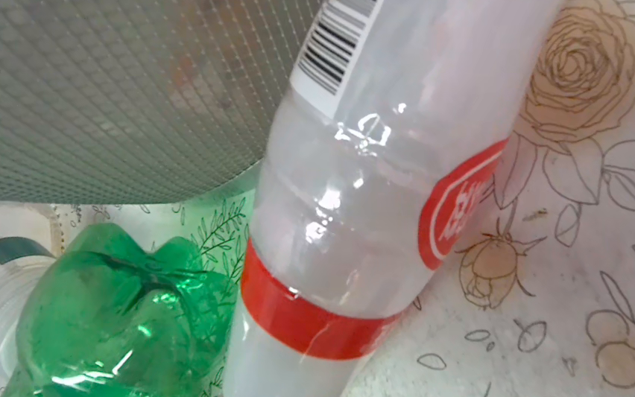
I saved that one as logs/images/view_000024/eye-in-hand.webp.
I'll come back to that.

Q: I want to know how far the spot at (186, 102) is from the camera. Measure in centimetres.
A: approximately 13.7 cm
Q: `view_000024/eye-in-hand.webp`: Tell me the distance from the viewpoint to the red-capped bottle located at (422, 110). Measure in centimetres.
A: approximately 10.0 cm
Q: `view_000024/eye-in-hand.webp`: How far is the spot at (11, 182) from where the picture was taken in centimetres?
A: approximately 14.3 cm
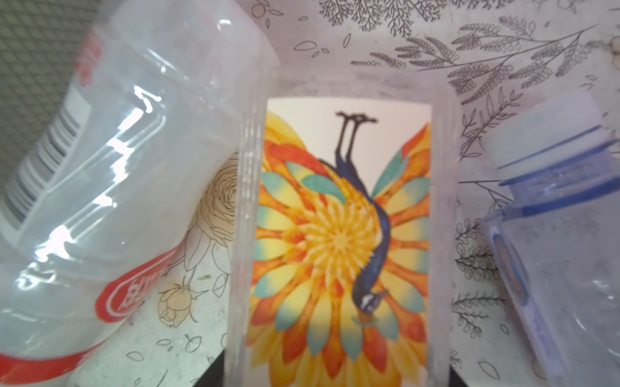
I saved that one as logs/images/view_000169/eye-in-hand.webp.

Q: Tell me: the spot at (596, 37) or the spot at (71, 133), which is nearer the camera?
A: the spot at (71, 133)
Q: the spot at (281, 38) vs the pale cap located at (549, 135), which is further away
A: the spot at (281, 38)
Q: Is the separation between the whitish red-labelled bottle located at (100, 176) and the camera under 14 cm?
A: yes
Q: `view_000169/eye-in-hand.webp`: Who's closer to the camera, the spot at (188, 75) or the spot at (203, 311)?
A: the spot at (188, 75)
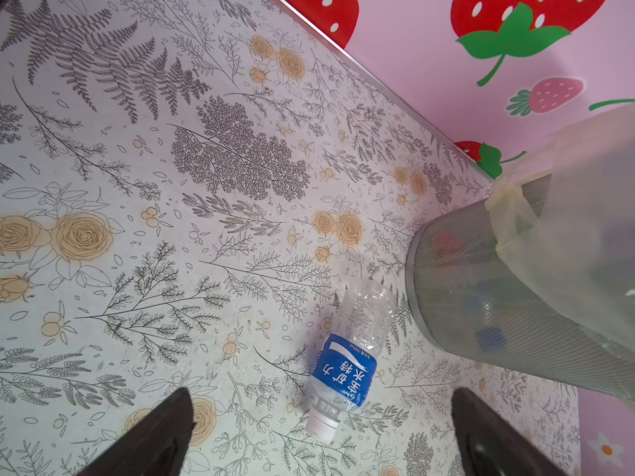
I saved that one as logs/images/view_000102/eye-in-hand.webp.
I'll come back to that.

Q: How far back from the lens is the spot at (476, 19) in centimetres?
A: approximately 36.8 cm
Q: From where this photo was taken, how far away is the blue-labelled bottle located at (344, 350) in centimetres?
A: approximately 25.7 cm
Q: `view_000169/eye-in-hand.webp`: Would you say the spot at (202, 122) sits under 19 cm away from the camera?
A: yes
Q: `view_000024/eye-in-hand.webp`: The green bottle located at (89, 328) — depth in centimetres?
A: approximately 16.4 cm
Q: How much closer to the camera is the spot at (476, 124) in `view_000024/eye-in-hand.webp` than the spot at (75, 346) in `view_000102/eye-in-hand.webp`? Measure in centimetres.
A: 11.5 cm
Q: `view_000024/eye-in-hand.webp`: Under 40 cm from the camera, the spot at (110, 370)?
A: yes
